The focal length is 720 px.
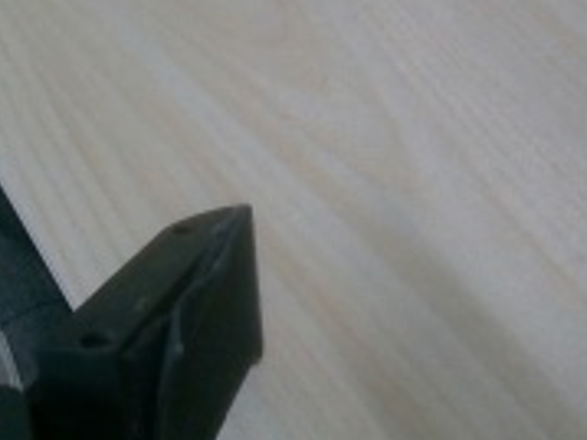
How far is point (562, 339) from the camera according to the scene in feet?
0.372

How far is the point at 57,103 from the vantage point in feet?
0.535

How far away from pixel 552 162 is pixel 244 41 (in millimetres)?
71

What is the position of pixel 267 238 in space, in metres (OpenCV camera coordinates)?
(-0.004, 0.003, 0.137)

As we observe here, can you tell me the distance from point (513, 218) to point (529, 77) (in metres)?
0.030

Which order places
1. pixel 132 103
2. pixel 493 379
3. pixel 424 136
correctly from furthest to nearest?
pixel 132 103
pixel 424 136
pixel 493 379

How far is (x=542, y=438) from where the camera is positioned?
0.355 ft

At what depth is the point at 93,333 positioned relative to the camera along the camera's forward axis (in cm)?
7.0

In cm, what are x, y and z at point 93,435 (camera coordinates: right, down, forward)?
(-1.7, 1.9, 6.9)

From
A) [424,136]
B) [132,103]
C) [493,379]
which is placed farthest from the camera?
[132,103]

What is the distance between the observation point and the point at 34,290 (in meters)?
0.237

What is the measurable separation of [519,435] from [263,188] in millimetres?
65

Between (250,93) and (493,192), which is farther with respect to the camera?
(250,93)

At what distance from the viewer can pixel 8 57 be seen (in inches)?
6.79

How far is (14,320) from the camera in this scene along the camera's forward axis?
0.234 meters

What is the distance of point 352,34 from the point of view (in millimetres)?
149

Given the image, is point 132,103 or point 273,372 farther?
point 132,103

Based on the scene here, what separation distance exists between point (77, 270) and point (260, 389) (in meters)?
0.043

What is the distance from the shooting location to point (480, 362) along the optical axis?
11.6cm

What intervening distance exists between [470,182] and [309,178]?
0.031 m

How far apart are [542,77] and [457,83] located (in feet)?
0.055

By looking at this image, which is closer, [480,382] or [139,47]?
[480,382]

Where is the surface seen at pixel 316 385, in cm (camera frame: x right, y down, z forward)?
(0.4, 2.8, 12.2)
